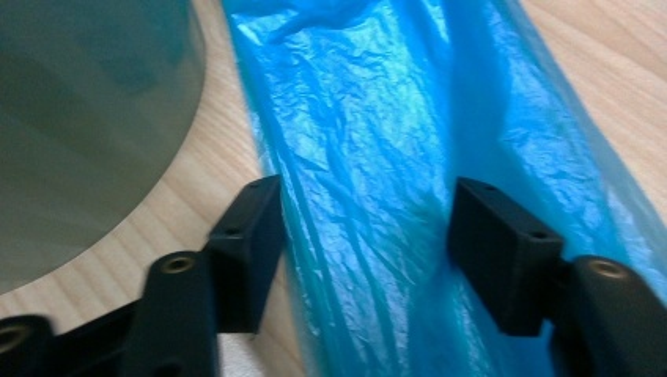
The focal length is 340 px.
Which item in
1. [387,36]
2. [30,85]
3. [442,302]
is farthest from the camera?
[387,36]

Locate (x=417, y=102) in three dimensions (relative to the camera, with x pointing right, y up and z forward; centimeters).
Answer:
(2.6, 2.6, 10.5)

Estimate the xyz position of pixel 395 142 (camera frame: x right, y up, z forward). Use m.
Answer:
(0.018, 0.013, 0.100)

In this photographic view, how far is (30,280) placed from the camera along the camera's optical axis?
10.2 cm

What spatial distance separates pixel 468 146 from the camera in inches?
3.98

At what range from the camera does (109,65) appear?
0.252ft

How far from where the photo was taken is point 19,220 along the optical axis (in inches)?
3.14

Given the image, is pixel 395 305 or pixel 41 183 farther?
pixel 395 305

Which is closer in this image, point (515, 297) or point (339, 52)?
point (515, 297)

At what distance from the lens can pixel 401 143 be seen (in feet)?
0.329

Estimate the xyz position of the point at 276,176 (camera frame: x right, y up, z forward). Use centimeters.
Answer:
(-1.6, 0.3, 9.9)

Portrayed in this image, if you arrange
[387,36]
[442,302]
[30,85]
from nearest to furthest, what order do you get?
[30,85] < [442,302] < [387,36]

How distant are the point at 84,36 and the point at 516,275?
0.323 feet

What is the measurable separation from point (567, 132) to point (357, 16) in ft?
0.252

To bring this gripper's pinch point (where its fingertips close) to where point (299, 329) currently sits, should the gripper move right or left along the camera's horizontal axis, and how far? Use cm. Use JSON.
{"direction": "left", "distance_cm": 1.8}

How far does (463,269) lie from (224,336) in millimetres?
69

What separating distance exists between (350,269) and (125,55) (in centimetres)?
8.1

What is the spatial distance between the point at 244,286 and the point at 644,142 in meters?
0.141

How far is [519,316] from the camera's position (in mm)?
69

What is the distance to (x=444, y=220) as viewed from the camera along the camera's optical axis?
97mm

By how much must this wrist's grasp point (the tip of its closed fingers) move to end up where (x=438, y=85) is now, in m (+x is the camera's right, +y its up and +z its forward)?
(0.027, 0.041, 0.003)

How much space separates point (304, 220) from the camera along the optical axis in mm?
97

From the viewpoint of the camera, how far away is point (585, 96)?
0.125 meters

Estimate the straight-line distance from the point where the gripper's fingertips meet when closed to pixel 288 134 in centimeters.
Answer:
3.4

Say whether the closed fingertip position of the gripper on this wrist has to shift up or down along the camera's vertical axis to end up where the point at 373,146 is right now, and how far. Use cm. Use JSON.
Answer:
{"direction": "up", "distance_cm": 1.9}

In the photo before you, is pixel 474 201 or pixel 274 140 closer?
pixel 474 201

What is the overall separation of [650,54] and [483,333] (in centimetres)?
13.1
